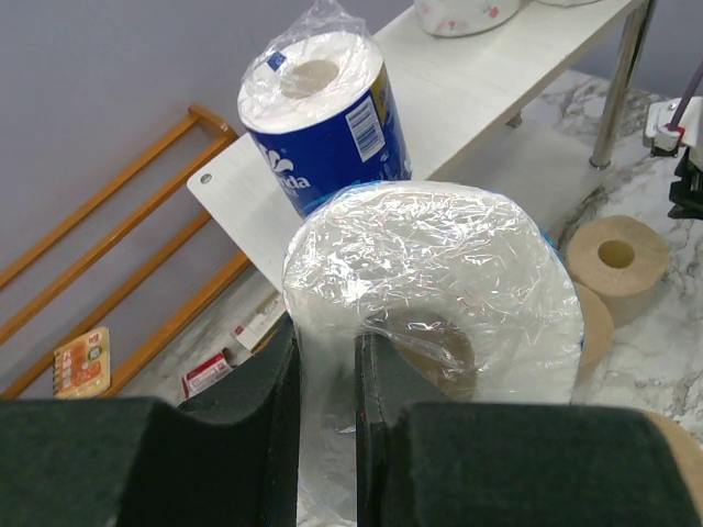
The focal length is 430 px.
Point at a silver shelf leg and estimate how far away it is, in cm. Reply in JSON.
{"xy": [635, 30], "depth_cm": 46.7}
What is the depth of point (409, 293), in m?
0.120
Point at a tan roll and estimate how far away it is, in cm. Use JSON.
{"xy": [616, 255], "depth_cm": 54.2}
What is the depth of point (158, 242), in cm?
65.0
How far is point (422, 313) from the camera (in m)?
0.123
